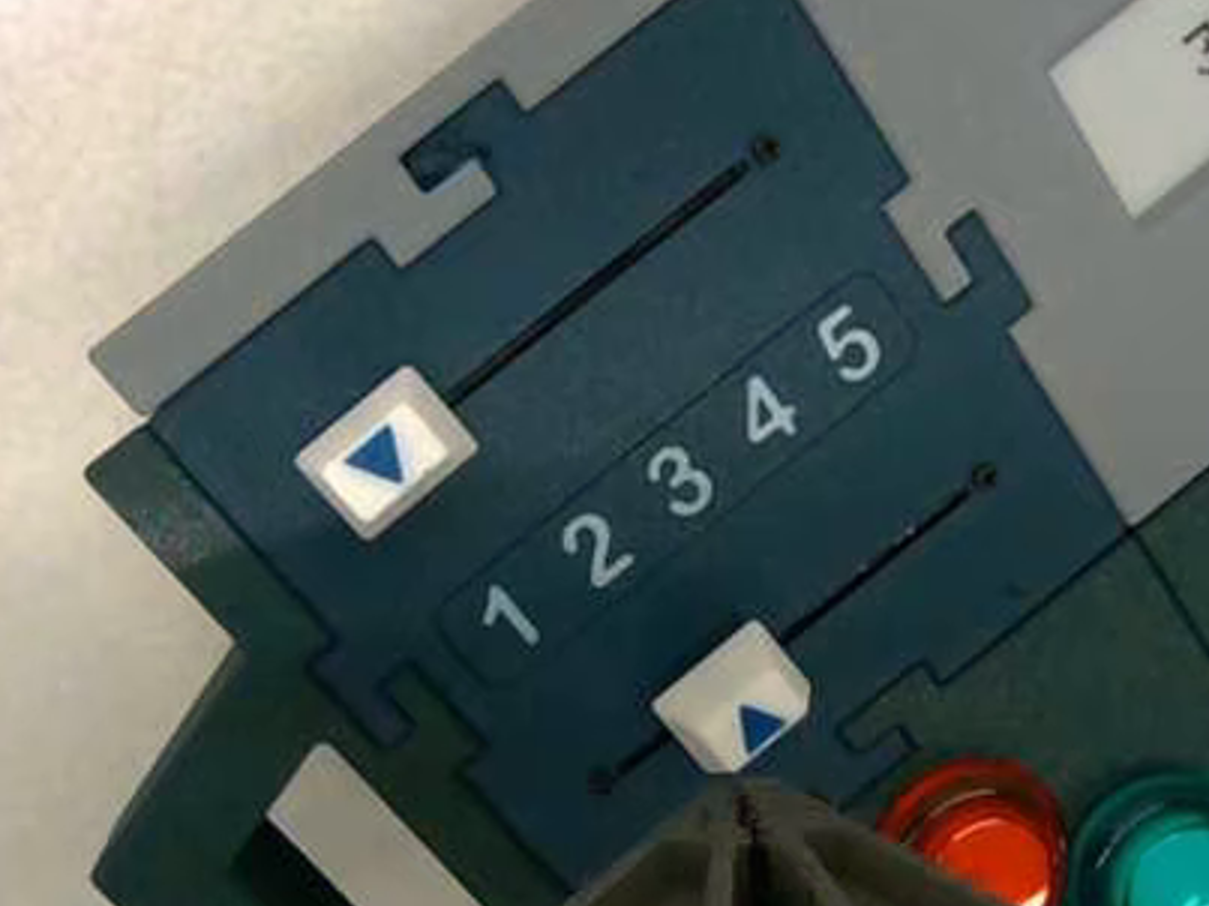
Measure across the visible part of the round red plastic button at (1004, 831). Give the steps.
Real size ≈ 2.6 cm
Opposite edges: (913, 777), (1062, 865)
Size in the image = √((1062 - 913)² + (865 - 777)²) = 173 px
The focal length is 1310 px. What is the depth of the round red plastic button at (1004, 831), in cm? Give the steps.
Depth = focal length × real size / size in the image = 1310 × 2.6 / 173 = 19.7 cm
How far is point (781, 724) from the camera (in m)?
0.180
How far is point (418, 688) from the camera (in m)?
0.177
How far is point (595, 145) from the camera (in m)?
0.166
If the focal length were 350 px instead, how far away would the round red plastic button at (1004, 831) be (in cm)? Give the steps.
Depth = focal length × real size / size in the image = 350 × 2.6 / 173 = 5.3 cm
